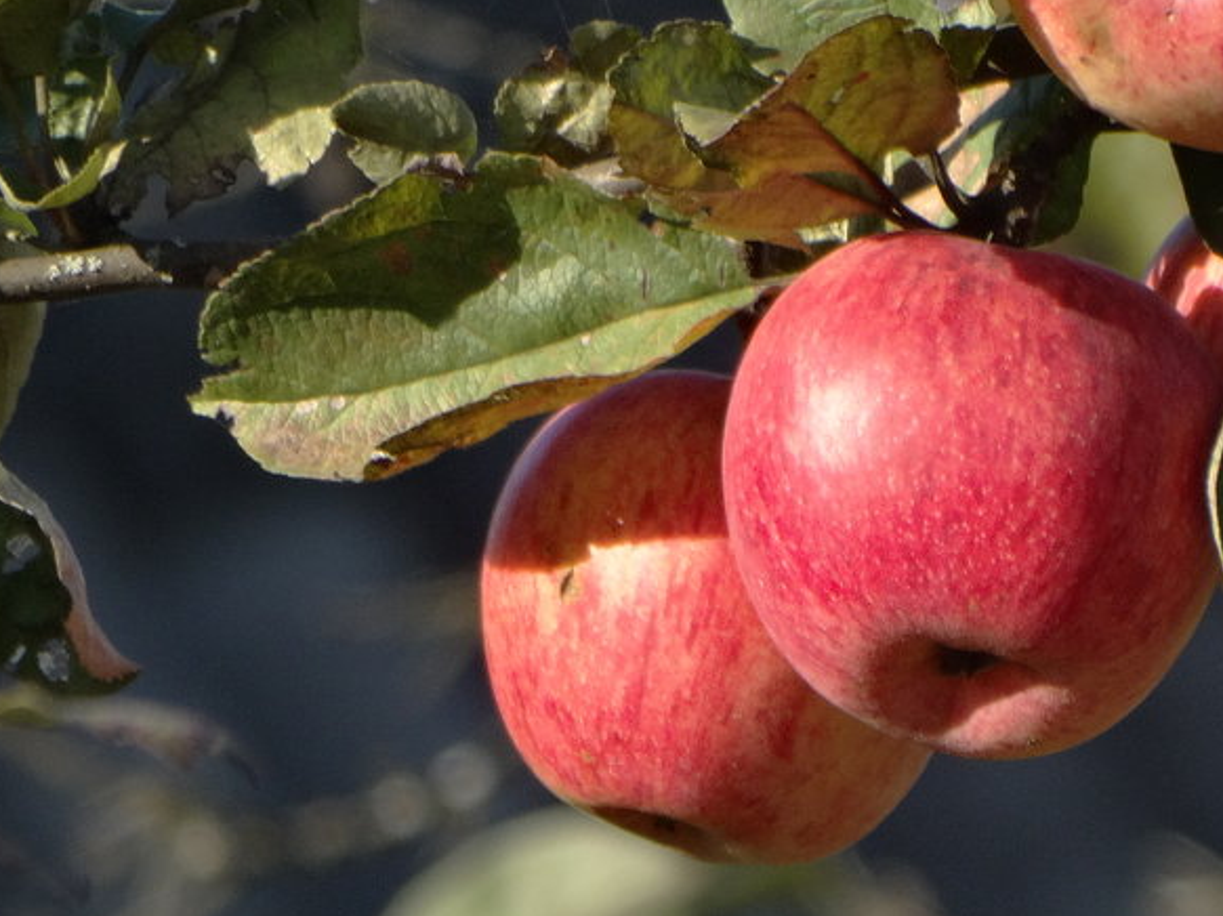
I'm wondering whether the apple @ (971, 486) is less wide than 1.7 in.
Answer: No.
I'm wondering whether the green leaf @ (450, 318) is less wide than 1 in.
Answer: No.
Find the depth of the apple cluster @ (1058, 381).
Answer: That's 51.2 cm.
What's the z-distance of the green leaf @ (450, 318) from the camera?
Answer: 53.0 cm or so.
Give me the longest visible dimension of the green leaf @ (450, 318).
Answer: Best guess, 7.7 cm.
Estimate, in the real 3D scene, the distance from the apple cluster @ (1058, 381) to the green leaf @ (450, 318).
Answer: About 8.6 cm.
